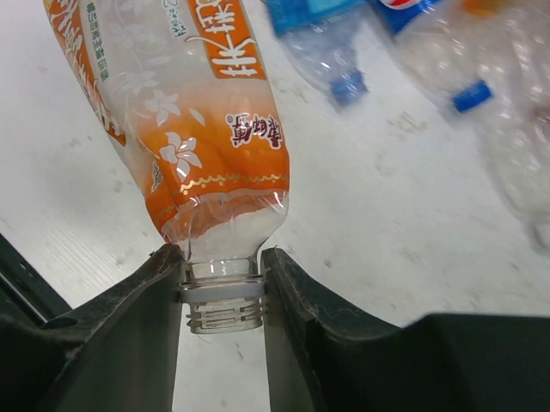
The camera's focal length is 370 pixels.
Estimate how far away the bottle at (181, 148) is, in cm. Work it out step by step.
Actual span ≈ 5.7 cm
Endpoints: (130, 172), (275, 106)
Apparent span = √((275 − 130)² + (172 − 106)²) = 159 px
Depth = focal length × actual span / apparent span = 370 × 5.7 / 159 = 13.3 cm
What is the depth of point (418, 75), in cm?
37.2
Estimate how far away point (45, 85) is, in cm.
36.7
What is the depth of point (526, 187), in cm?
35.7
